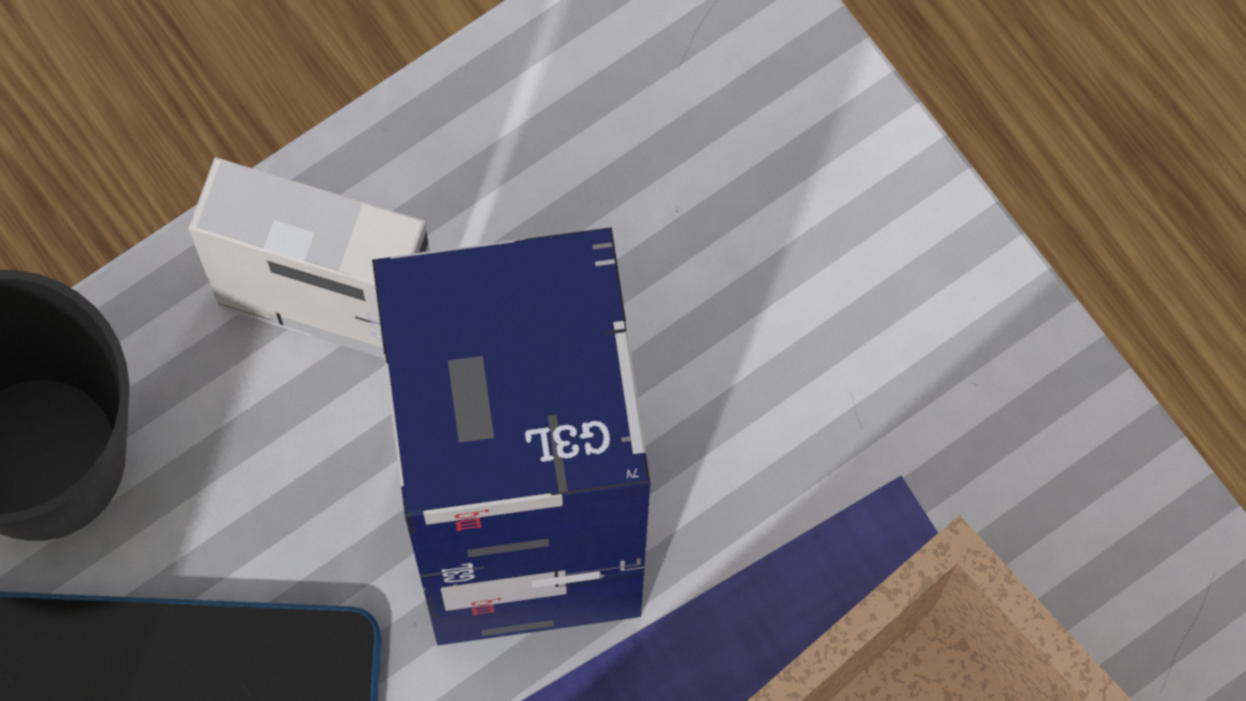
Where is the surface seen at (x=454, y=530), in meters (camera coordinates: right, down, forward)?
(-0.048, 0.051, 0.920)

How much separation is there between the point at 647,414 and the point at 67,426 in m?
0.198

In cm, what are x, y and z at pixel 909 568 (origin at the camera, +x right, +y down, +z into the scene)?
(9.0, 6.8, 101.3)

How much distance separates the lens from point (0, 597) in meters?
1.075

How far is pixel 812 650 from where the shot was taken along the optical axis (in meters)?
1.005

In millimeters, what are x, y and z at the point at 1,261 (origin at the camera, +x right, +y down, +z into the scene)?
(-381, -55, 1973)

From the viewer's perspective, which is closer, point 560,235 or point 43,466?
point 560,235

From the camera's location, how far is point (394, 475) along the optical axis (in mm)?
1097

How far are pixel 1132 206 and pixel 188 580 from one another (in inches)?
40.43

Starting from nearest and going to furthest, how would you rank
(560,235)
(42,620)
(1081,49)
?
1. (560,235)
2. (42,620)
3. (1081,49)

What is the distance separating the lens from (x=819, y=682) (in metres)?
1.002

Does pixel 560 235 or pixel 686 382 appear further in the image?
pixel 686 382

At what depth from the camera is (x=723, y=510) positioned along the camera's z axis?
1095 millimetres

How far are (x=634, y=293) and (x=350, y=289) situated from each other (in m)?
0.121

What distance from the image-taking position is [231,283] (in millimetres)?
1076

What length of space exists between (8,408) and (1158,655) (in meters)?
0.399

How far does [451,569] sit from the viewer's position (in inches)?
38.14

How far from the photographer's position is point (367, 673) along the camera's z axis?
3.509 feet

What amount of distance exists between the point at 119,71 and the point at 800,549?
1019mm

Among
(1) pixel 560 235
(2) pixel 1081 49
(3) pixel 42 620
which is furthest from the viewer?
(2) pixel 1081 49

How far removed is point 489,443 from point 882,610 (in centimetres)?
17.0

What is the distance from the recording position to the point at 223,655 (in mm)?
1071
